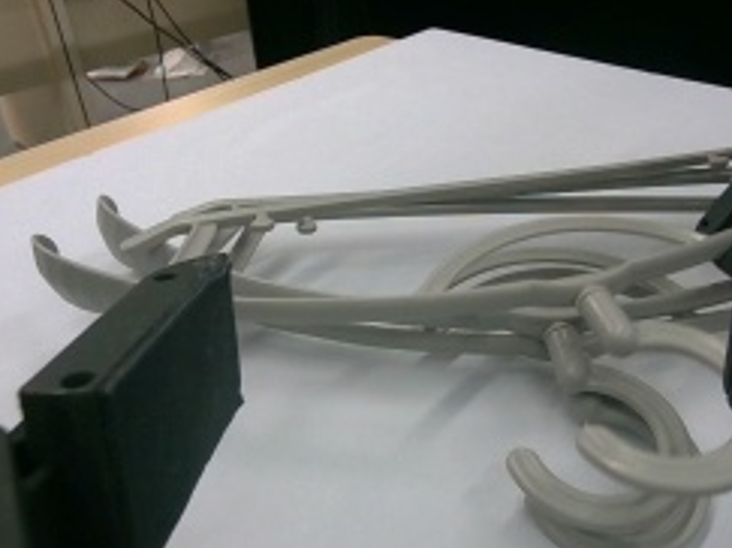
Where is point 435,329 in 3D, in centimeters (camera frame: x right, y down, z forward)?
(2.9, 2.3, 27.0)

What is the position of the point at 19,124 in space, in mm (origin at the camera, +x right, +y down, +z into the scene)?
(-961, -420, 1907)

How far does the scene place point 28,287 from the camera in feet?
1.147

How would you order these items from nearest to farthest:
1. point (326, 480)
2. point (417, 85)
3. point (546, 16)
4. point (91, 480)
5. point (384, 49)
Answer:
point (91, 480) < point (326, 480) < point (417, 85) < point (384, 49) < point (546, 16)

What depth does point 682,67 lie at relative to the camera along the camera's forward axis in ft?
3.100

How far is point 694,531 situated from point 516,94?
15.98 inches

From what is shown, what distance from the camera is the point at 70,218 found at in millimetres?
405

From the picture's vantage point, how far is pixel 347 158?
0.454 metres

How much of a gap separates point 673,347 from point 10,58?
1640 millimetres

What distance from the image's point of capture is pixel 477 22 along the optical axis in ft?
3.870

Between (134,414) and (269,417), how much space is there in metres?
0.197

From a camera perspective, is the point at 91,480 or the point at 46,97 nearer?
the point at 91,480

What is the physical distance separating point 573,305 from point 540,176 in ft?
0.339

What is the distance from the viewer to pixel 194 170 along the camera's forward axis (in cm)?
44.9

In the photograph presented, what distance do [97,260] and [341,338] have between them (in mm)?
160

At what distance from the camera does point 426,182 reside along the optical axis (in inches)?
16.62

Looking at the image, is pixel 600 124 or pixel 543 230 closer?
pixel 543 230

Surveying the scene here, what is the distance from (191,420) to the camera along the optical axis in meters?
0.088

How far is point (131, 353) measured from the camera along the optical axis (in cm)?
7.6

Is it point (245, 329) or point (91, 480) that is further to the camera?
point (245, 329)

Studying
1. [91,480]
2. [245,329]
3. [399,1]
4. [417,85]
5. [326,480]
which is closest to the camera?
[91,480]

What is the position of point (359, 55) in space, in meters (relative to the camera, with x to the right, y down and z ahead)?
(-0.005, -0.213, 0.632)

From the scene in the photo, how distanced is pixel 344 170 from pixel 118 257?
0.161 meters
